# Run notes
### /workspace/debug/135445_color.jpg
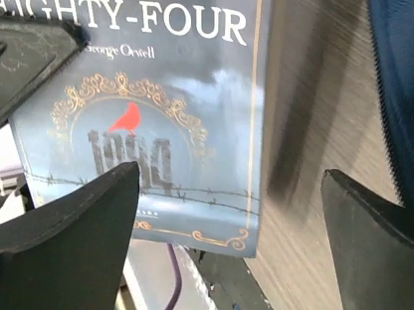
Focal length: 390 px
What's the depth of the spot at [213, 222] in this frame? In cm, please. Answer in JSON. {"estimate_cm": 22.4}
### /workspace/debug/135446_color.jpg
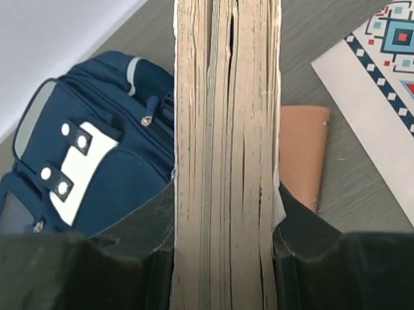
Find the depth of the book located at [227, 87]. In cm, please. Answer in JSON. {"estimate_cm": 9.2}
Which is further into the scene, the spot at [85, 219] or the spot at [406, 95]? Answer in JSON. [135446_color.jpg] {"estimate": "spot at [85, 219]"}
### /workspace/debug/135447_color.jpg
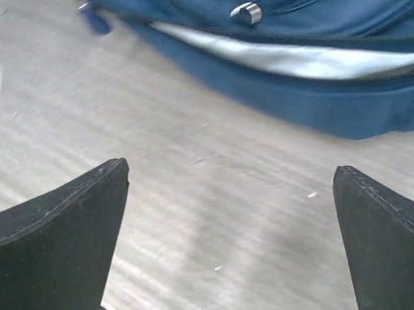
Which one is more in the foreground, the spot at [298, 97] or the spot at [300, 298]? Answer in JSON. {"estimate": "spot at [298, 97]"}
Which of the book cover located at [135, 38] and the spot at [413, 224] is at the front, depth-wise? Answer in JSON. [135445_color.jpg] {"estimate": "spot at [413, 224]"}
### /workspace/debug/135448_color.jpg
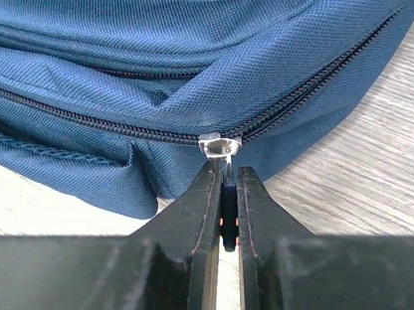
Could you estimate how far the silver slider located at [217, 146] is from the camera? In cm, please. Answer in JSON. {"estimate_cm": 12.9}
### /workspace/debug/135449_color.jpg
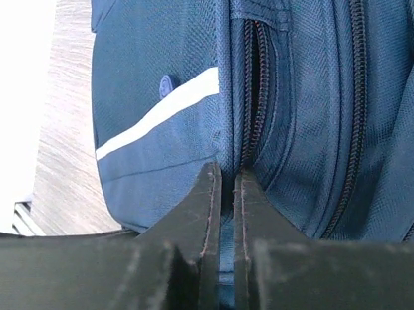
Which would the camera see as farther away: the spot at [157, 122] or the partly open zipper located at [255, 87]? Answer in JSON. {"estimate": "spot at [157, 122]"}
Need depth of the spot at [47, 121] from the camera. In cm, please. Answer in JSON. {"estimate_cm": 64.4}
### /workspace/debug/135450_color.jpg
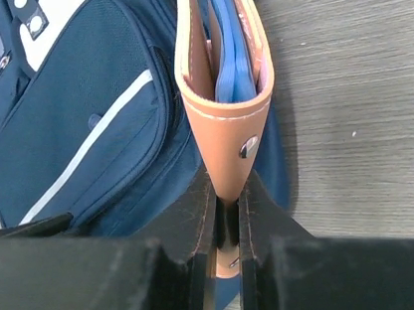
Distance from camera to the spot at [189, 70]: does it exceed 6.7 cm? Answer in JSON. {"estimate": true}
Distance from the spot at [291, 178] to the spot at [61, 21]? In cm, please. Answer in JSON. {"estimate_cm": 23.9}
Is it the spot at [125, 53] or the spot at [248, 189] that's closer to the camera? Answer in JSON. {"estimate": "spot at [248, 189]"}
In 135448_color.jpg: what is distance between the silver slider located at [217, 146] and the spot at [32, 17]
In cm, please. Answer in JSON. {"estimate_cm": 10.4}
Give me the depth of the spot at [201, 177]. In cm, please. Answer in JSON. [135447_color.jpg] {"estimate_cm": 27.3}
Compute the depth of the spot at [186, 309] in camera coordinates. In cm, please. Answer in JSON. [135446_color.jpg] {"estimate_cm": 9.1}
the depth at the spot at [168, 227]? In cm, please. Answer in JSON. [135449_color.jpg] {"estimate_cm": 8.7}
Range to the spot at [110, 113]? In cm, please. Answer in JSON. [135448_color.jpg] {"estimate_cm": 14.4}
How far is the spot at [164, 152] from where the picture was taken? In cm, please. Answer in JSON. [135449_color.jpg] {"estimate_cm": 19.9}
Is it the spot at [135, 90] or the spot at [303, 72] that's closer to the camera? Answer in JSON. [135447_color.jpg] {"estimate": "spot at [303, 72]"}
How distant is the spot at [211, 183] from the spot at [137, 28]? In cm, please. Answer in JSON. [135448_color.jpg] {"estimate_cm": 7.1}
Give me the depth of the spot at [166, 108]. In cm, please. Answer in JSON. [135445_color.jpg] {"estimate_cm": 19.2}
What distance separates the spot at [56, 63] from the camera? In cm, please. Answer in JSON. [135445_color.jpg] {"estimate_cm": 18.2}
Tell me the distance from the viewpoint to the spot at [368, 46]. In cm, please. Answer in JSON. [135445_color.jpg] {"estimate_cm": 16.6}
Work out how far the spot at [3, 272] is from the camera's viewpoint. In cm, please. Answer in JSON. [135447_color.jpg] {"estimate_cm": 7.7}
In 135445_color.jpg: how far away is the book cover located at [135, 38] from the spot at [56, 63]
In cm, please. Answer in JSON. {"estimate_cm": 4.0}
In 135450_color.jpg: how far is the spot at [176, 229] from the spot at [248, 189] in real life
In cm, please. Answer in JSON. {"estimate_cm": 3.3}
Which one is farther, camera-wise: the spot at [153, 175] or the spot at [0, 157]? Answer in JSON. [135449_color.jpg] {"estimate": "spot at [0, 157]"}
